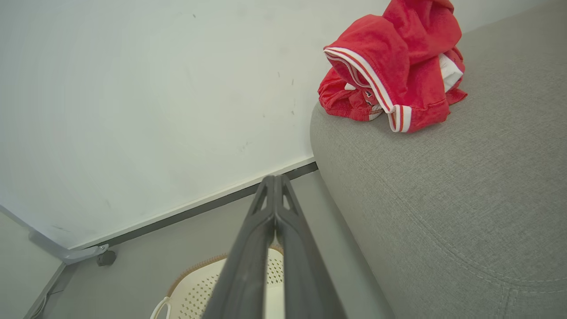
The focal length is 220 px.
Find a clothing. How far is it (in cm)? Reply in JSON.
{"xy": [382, 54], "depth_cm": 26.3}
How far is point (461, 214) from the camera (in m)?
0.202
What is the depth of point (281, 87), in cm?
62.7
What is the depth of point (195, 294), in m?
0.513
